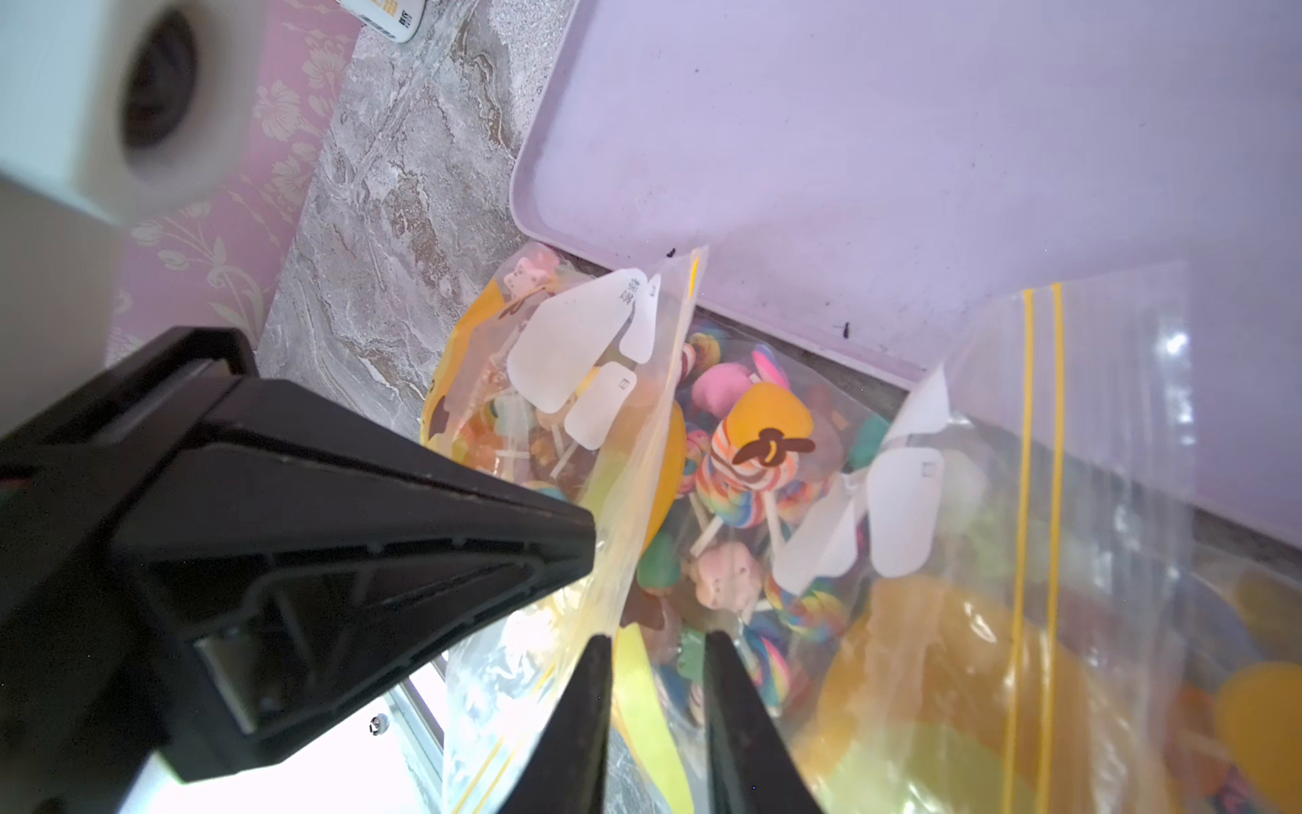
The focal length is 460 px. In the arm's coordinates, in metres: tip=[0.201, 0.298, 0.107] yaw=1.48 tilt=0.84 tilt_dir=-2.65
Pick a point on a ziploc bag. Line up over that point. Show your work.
Ziploc bag: at (549, 402)
Going straight down, the gripper lands at: (755, 604)
Error right in the picture ≈ -0.056 m
Error up in the picture ≈ 0.061 m
Picture right, in the arm's axes = (cos(yaw), sin(yaw)) = (cos(1.48), sin(1.48)) = (0.091, 0.996)
Picture up, in the arm's axes = (-sin(yaw), cos(yaw)) = (-0.996, 0.091)
Move = error right · picture right + error up · picture up = -0.056 · (0.091, 0.996) + 0.061 · (-0.996, 0.091) = (-0.066, -0.050) m
Goal = tip + move = (0.201, 0.298) + (-0.066, -0.050) = (0.135, 0.248) m
Length of the move = √((-0.066)² + (-0.050)²) = 0.083 m
Lined up already (within 0.02 m)? 0.083 ≥ 0.02, so no
